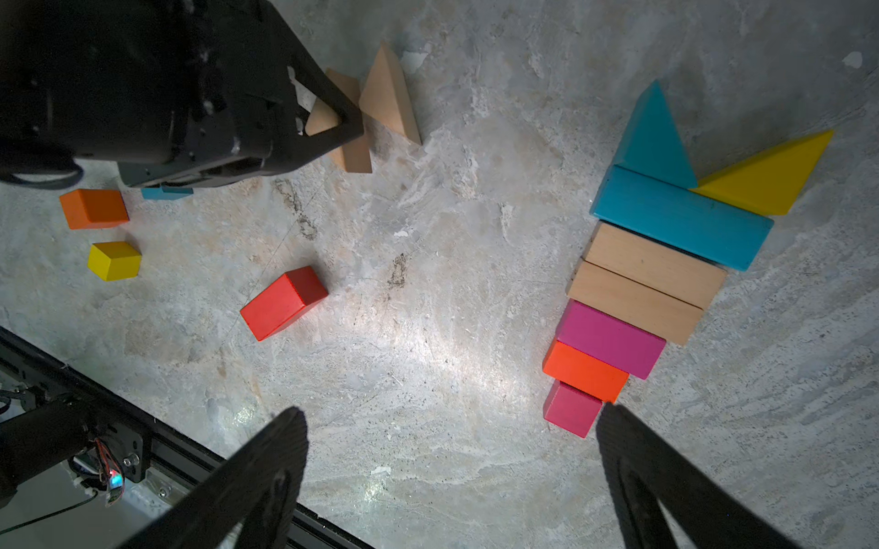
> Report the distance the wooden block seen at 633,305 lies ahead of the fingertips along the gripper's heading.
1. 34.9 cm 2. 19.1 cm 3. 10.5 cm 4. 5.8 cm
3. 10.5 cm
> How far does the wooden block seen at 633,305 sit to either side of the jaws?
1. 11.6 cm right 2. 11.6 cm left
1. 11.6 cm right
